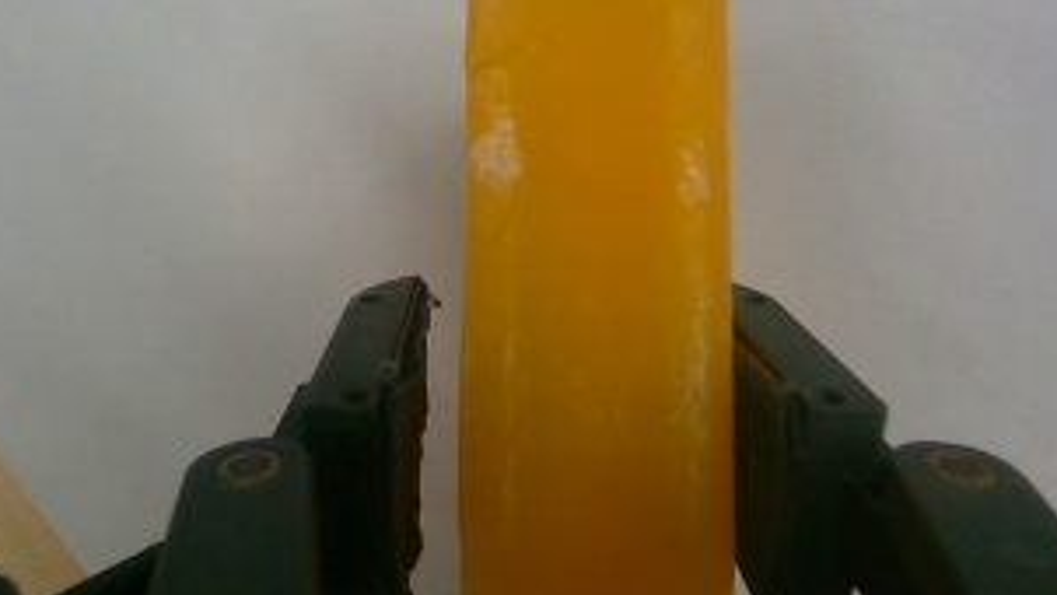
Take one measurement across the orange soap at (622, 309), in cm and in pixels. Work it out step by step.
Real size ≈ 2.6 cm
Endpoints: (467, 309), (726, 309)
Apparent size = 726 - 467 = 259 px
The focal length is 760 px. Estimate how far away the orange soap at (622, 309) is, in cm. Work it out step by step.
Distance = focal length * real size / apparent size = 760 * 2.6 / 259 = 7.6 cm
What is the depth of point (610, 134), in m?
0.08
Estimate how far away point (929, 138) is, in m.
0.14
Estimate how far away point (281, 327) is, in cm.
14.8
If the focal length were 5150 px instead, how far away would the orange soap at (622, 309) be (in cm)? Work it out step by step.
Distance = focal length * real size / apparent size = 5150 * 2.6 / 259 = 51.7 cm
